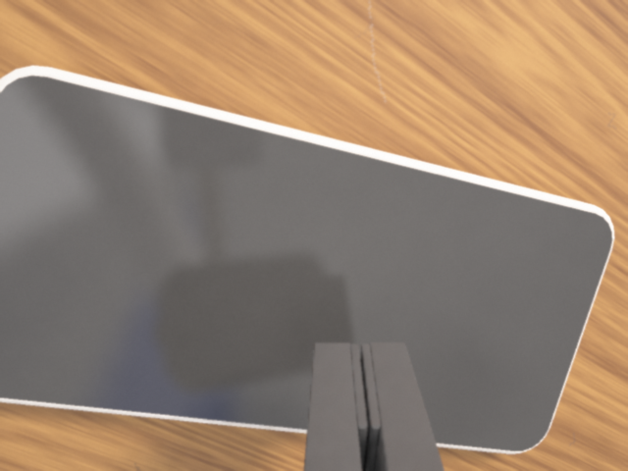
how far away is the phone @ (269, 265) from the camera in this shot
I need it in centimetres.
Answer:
~11.7 centimetres
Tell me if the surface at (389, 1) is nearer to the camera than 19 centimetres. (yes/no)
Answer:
Yes
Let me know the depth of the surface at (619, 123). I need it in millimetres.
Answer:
~137 millimetres
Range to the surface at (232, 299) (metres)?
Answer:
~0.117 metres
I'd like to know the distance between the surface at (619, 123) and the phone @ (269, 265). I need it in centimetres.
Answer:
~10.7 centimetres
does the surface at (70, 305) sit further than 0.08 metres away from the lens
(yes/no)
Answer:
Yes
